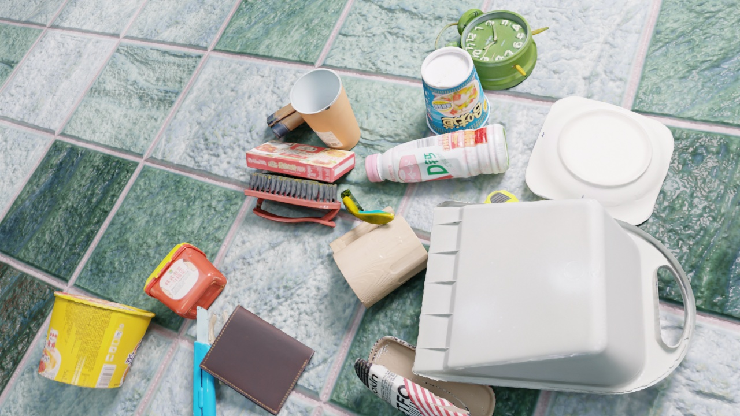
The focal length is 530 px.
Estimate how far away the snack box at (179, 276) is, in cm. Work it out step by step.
Edges: (205, 253), (163, 304)
True span: about 9.5 cm
Apparent span = sqrt((205 - 163)^2 + (304 - 253)^2) = 66 px
Distance = focal length * true span / apparent span = 530 * 9.5 / 66 = 76.3 cm
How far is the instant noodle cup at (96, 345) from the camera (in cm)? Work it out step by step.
Edges: (54, 294), (154, 315)
True span: about 14.4 cm
Apparent span = sqrt((154 - 54)^2 + (315 - 294)^2) = 102 px
Distance = focal length * true span / apparent span = 530 * 14.4 / 102 = 74.8 cm
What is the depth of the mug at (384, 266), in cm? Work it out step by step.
Edges: (345, 280), (415, 233)
True span: about 11.2 cm
Apparent span = sqrt((415 - 345)^2 + (280 - 233)^2) = 84 px
Distance = focal length * true span / apparent span = 530 * 11.2 / 84 = 70.7 cm
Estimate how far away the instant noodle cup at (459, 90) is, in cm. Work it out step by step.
Edges: (452, 46), (452, 132)
True span: about 12.2 cm
Apparent span = 132 - 46 = 86 px
Distance = focal length * true span / apparent span = 530 * 12.2 / 86 = 75.2 cm
